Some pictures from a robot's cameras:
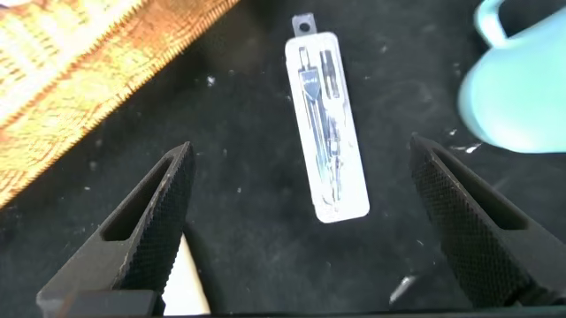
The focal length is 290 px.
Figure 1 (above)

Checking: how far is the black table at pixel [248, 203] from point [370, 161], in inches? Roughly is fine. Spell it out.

Four inches

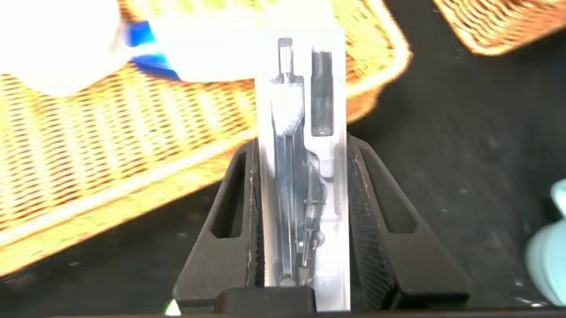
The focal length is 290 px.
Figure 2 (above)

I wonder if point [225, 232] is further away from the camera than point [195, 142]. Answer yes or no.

No

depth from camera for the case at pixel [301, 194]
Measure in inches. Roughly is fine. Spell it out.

Four inches

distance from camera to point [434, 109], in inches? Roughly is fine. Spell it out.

Ten inches

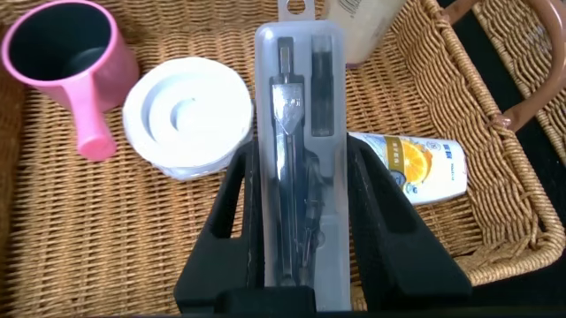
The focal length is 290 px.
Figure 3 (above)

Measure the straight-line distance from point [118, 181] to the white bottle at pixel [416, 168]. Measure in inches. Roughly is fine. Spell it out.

Ten inches

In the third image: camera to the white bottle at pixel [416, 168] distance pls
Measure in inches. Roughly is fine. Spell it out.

Nine inches

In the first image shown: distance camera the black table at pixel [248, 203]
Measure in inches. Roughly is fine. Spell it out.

Eight inches

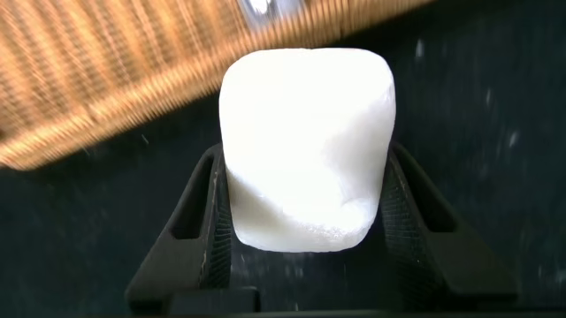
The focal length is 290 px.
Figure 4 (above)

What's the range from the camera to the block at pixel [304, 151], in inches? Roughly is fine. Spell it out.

Four inches

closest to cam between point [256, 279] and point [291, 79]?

Point [291, 79]

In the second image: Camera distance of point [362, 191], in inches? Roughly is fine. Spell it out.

Four inches

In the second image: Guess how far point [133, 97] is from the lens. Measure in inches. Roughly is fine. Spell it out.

Ten inches

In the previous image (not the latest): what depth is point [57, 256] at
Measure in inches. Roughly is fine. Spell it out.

Nine inches

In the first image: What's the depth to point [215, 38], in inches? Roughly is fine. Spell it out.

Eight inches

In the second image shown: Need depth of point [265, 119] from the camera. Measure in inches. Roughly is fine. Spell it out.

Four inches

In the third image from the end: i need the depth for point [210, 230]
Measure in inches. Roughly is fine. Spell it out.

Three inches

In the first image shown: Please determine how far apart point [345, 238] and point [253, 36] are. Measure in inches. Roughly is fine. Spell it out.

Six inches

